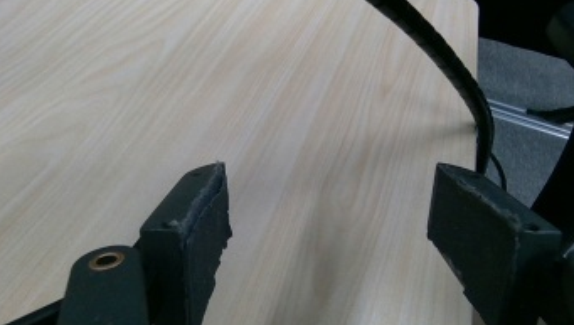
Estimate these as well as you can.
[request] Which one is deeper in the image, point [14, 246] or point [31, 41]?
[reply] Point [31, 41].
[request] Point [172, 24]: more than 16 centimetres from the lens or not?
[reply] Yes.
[request] What is the distance between the camera and point [431, 127]? No need to be exact. Don't use digits.
[reply] Twenty-four centimetres.
[request] closest to cam between point [428, 312] and point [59, 91]?
[reply] Point [428, 312].
[request] Can you tell how far point [499, 79] is from the camera? No need to be exact. Don't use digits.
[reply] One hundred thirty-three centimetres.
[request] Give the 3D distance separating point [431, 127] and point [14, 246]. No need to be exact. Don't use digits.
[reply] Twenty-four centimetres.
